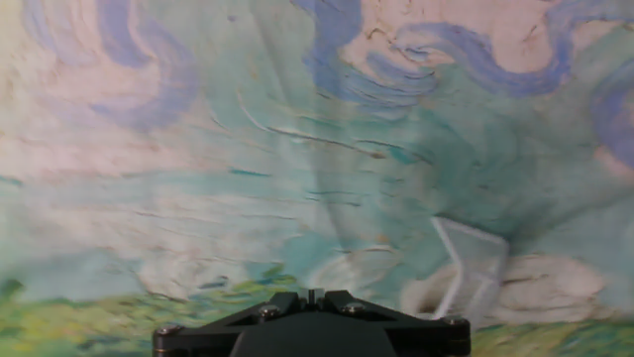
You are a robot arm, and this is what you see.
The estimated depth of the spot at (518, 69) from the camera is twenty-six centimetres.
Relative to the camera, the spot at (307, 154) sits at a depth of twenty-eight centimetres.
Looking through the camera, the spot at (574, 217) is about thirty centimetres away.
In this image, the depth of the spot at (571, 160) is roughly twenty-nine centimetres.
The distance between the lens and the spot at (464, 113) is twenty-seven centimetres.
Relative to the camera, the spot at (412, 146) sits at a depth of twenty-eight centimetres.
